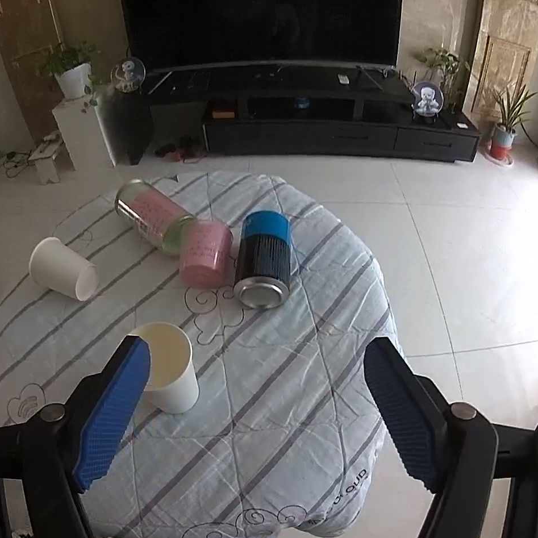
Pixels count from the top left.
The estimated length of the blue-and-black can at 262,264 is 4.9 inches.
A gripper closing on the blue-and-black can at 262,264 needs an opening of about 2.5 inches.
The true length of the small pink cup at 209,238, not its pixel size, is 3.4 inches.
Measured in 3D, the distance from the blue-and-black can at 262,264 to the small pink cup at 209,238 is 3.2 inches.
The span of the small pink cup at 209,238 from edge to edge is 2.3 inches.
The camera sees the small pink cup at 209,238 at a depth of 17.0 inches.
